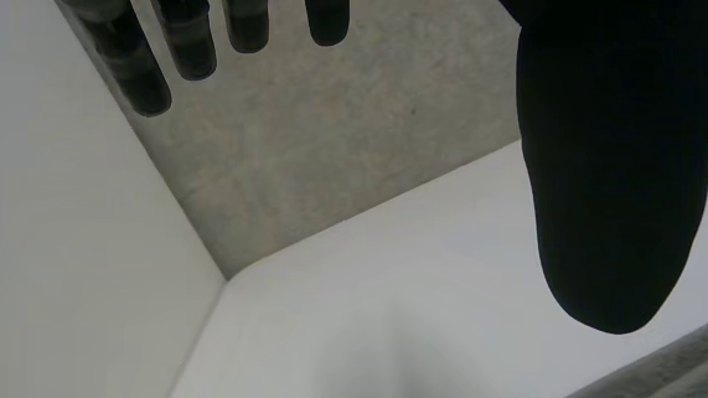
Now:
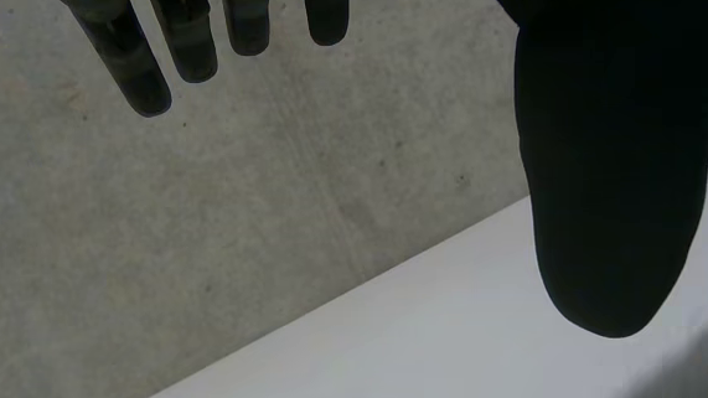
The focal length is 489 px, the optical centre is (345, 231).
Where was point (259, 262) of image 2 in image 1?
[467, 83]
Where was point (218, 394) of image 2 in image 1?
[431, 210]
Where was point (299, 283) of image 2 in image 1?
[507, 108]
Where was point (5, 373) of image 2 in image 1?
[231, 184]
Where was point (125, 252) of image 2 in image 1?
[334, 69]
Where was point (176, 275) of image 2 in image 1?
[382, 95]
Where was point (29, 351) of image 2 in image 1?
[249, 165]
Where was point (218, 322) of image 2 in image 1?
[421, 147]
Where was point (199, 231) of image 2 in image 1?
[406, 47]
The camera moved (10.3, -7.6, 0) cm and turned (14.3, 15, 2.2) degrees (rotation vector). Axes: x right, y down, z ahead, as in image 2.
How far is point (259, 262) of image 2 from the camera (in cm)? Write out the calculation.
Match in image 1: (467, 83)
Lens distortion: small
Corrected for the turn = (467, 83) rotated by (-14.3, -15, -2.2) degrees = (331, 210)
Shift in x = 331 − 259 = 72 px
Pixels from centre = 331 − 345 = -14 px
Depth = (focal length × move right − pixels from centre × move ahead) / shift = (489 × 10.3 − (-14) × 0) / 72 = (5036.7 − 0) / 72 = 5036.7 / 72 = 70.0 cm
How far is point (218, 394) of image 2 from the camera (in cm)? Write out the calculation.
Match in image 1: (431, 210)
Lens distortion: small
Corrected for the turn = (431, 210) rotated by (-14.3, -15, -2.2) degrees = (303, 333)
Shift in x = 303 − 218 = 85 px
Pixels from centre = 303 − 345 = -42 px
Depth = (focal length × move right − pixels from centre × move ahead) / shift = (489 × 10.3 − (-42) × 0) / 85 = (5036.7 − 0) / 85 = 5036.7 / 85 = 59.3 cm
